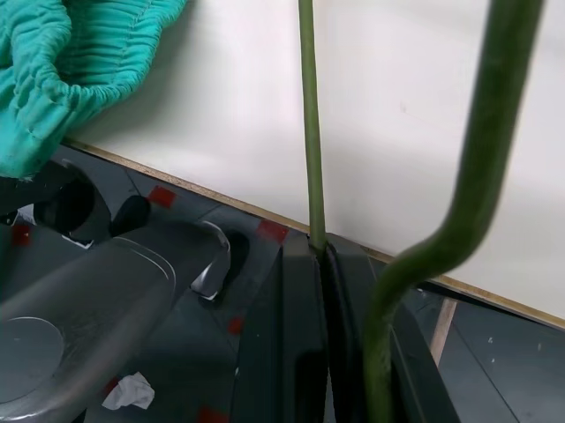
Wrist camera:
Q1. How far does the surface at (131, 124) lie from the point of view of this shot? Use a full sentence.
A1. From the lens, the surface at (131, 124) is about 12.3 centimetres away.

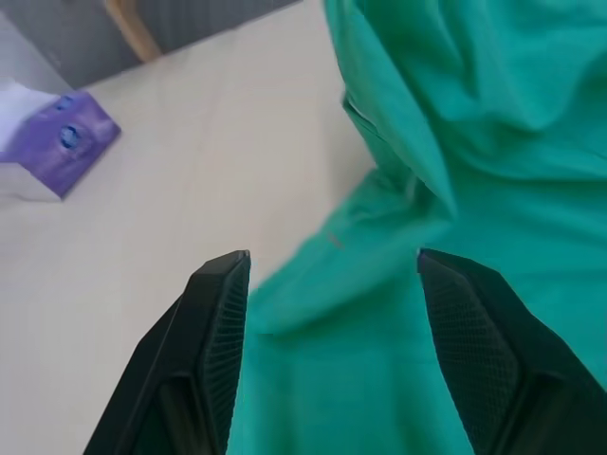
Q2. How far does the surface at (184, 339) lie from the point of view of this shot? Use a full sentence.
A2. From the lens, the surface at (184, 339) is about 6.4 centimetres away.

